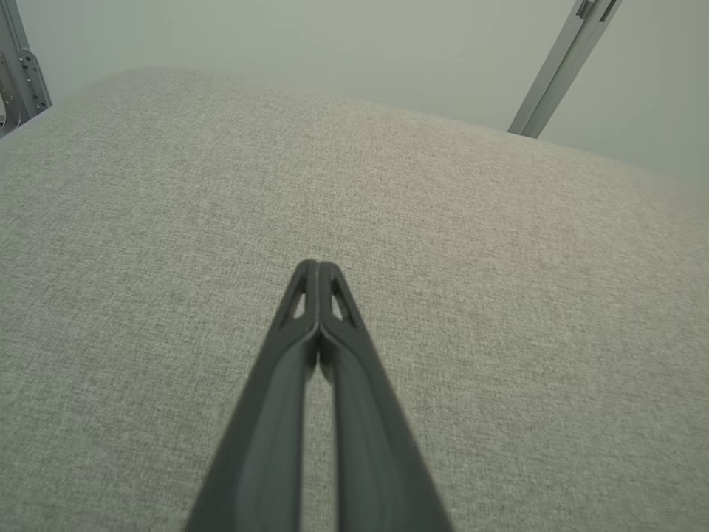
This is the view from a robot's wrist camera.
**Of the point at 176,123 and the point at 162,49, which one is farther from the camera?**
The point at 162,49.

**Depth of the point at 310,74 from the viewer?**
0.601 m.

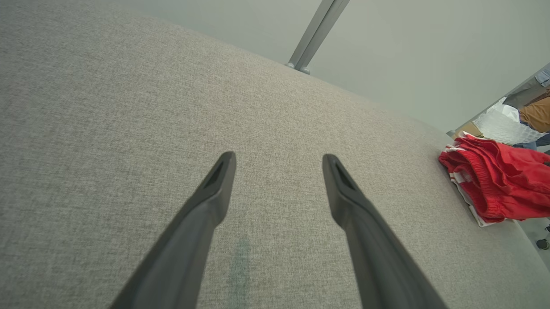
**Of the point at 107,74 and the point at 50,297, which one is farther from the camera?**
The point at 107,74.

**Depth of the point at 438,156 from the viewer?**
0.402 m.

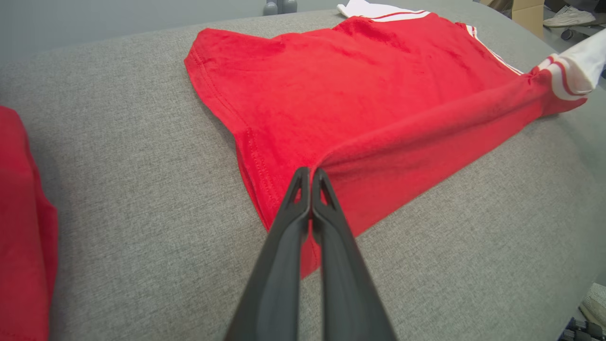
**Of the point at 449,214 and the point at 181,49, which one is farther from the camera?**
The point at 181,49.

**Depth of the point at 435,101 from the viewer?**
0.250 m.

